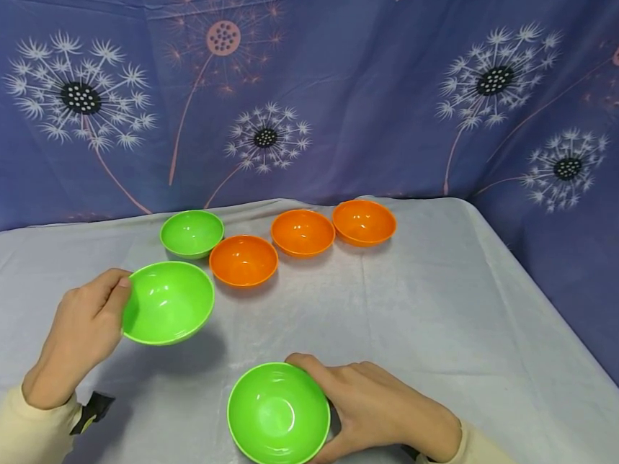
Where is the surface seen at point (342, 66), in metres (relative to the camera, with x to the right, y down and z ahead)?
(0.045, -0.259, 0.496)

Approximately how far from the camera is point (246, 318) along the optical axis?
52.7cm

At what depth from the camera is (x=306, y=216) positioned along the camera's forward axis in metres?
0.630

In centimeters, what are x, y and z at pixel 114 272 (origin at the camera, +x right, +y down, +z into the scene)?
(-21.6, 5.0, 34.3)

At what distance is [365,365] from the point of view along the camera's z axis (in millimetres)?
404

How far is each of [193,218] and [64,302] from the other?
0.304m

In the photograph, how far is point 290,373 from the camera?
39.4 centimetres

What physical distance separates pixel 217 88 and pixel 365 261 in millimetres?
405

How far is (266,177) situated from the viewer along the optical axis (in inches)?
25.21

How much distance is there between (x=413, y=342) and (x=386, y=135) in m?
0.392

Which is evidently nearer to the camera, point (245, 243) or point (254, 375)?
point (254, 375)

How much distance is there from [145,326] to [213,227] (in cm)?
27.0

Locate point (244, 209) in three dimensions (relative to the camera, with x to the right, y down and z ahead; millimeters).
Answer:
(-132, -51, 670)

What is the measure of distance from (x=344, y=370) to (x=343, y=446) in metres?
0.079

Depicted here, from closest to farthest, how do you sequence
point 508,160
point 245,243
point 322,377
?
1. point 322,377
2. point 245,243
3. point 508,160

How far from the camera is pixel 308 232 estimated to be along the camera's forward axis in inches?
24.78

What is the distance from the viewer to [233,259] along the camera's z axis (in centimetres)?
56.1

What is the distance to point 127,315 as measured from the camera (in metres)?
0.365

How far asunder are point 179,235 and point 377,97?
16.41 inches

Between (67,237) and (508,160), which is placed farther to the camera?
(508,160)

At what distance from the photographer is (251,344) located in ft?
1.630

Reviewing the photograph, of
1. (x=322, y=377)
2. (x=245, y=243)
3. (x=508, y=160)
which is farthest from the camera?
(x=508, y=160)
